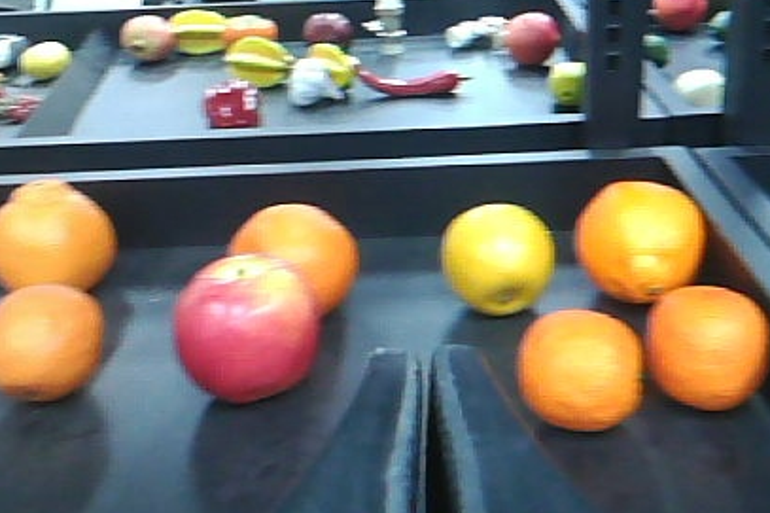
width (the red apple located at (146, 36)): 3 in
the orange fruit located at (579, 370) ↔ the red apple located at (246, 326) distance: 8 in
